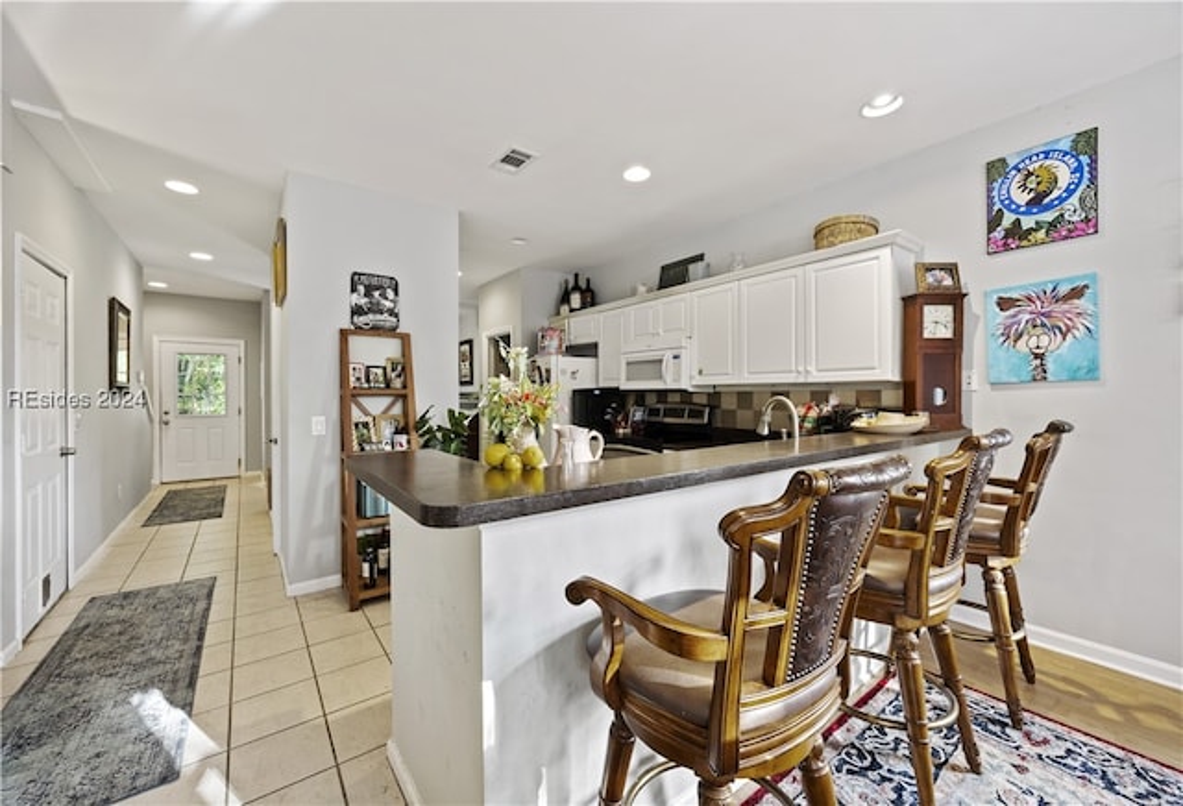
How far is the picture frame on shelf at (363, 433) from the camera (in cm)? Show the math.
Edges: (363, 415), (363, 451)
True size ≈ 23.7 cm
Size in the image = 451 - 415 = 36 px
Focal length ≈ 500 px
Distance = focal length × true size / size in the image = 500 × 23.7 / 36 = 329.2 cm
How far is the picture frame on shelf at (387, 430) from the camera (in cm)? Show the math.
Edges: (390, 414), (390, 450)
True size ≈ 24.3 cm
Size in the image = 450 - 414 = 36 px
Distance = focal length × true size / size in the image = 500 × 24.3 / 36 = 337.5 cm
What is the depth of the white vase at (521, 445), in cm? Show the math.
Edges: (519, 428), (536, 468)
True size ≈ 12.5 cm
Size in the image = √((536 - 519)² + (468 - 428)²) = 43 px
Distance = focal length × true size / size in the image = 500 × 12.5 / 43 = 145.3 cm
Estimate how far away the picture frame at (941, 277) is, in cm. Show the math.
Edges: (915, 278), (960, 276)
True size ≈ 23.7 cm
Size in the image = √((960 - 915)² + (278 - 276)²) = 45 px
Distance = focal length × true size / size in the image = 500 × 23.7 / 45 = 263.3 cm
